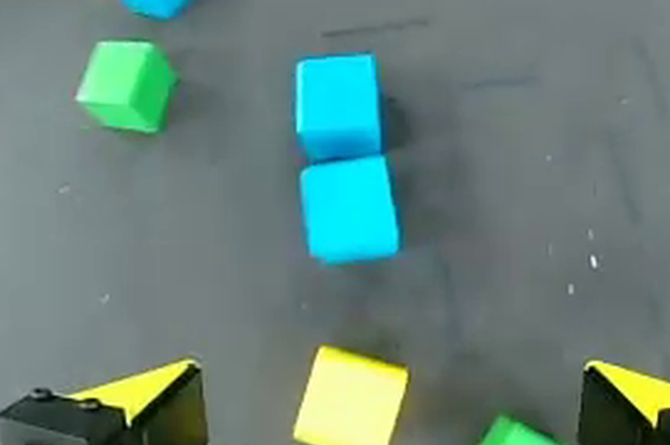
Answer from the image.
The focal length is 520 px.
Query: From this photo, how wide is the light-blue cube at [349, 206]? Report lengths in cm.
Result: 3 cm
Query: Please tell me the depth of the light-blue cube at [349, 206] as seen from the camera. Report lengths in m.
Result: 0.18 m
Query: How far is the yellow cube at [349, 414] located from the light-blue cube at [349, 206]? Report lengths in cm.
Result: 7 cm
